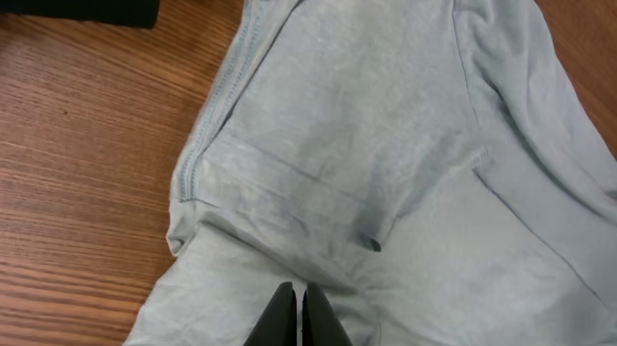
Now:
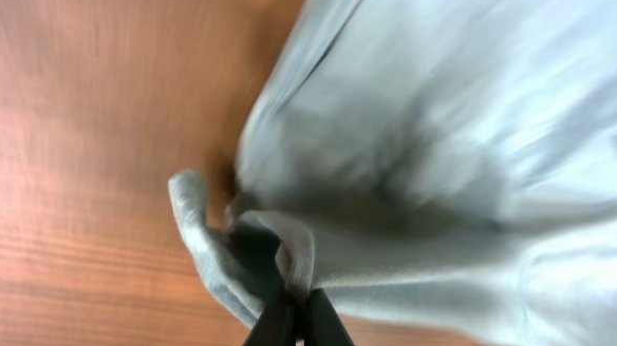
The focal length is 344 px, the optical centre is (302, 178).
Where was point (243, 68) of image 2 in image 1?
[172, 128]
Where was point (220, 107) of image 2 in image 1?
[155, 156]
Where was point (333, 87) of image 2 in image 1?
[239, 140]
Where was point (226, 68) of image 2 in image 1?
[159, 128]
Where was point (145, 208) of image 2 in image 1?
[94, 236]
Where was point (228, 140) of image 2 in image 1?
[162, 181]
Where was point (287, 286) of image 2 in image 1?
on the gripper
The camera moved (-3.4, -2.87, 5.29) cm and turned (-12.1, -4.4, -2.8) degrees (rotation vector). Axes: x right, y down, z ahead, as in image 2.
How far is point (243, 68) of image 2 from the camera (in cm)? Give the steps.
In image 1: (172, 128)
Lens distortion: small
Corrected for the turn = (172, 128) rotated by (12.1, 4.4, 2.8) degrees = (200, 47)
Shift in x = 200 - 243 = -43 px
Pixels from centre = 200 - 302 = -102 px
Depth = (focal length · move right - pixels from centre · move ahead) / shift = (344 · (-3.4) - (-102) · 5.29) / (-43) = (-1169.6 - (-539.58)) / (-43) = -630.02 / (-43) = 14.7 cm
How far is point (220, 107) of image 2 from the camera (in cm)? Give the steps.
In image 1: (155, 156)
Lens distortion: small
Corrected for the turn = (155, 156) rotated by (12.1, 4.4, 2.8) degrees = (183, 76)
Shift in x = 183 - 220 = -37 px
Pixels from centre = 183 - 302 = -119 px
Depth = (focal length · move right - pixels from centre · move ahead) / shift = (344 · (-3.4) - (-119) · 5.29) / (-37) = (-1169.6 - (-629.51)) / (-37) = -540.09 / (-37) = 14.6 cm
